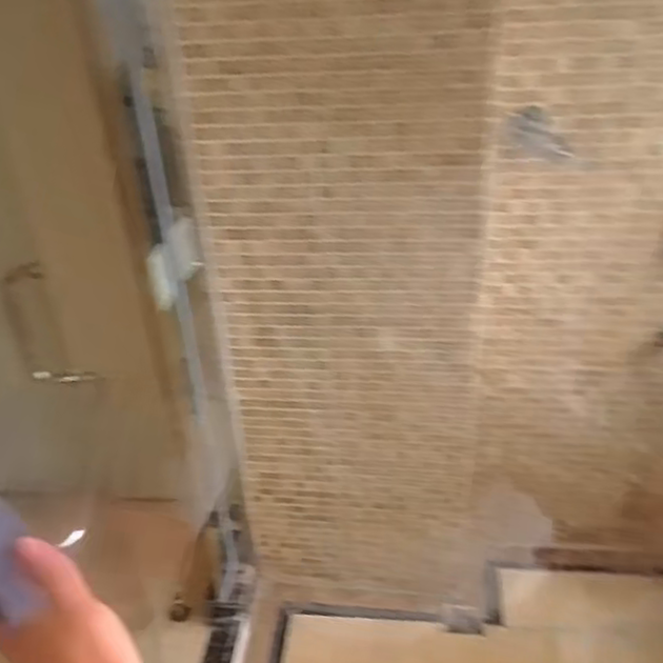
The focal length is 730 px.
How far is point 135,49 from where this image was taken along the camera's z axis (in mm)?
1206

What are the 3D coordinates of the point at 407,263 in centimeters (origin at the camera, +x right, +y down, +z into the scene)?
(14.1, -12.3, 137.5)

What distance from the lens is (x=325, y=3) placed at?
118.4cm

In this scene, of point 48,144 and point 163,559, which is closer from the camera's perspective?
point 48,144

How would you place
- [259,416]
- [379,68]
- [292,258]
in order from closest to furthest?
[379,68] → [292,258] → [259,416]

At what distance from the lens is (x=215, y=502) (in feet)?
5.52

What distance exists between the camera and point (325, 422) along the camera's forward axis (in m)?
1.58

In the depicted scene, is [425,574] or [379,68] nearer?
[379,68]

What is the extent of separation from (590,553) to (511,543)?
0.18 m

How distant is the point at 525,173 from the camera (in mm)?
1436

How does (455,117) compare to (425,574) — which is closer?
(455,117)

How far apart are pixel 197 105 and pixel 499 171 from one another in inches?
20.94

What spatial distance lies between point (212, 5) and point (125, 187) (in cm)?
34.2

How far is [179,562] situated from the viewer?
167.8 centimetres

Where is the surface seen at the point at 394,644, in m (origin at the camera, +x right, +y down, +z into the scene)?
(0.133, 0.665, 1.506)

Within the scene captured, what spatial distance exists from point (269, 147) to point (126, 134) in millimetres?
246

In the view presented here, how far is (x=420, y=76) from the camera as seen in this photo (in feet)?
3.94

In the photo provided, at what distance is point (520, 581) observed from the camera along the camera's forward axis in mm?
1626

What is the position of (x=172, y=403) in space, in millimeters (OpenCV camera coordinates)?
(-351, 162, 1596)

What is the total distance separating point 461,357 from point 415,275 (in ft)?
0.64

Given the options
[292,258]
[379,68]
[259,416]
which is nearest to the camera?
[379,68]

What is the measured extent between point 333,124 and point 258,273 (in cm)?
31.0

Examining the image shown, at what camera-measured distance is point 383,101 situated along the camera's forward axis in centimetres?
123.5
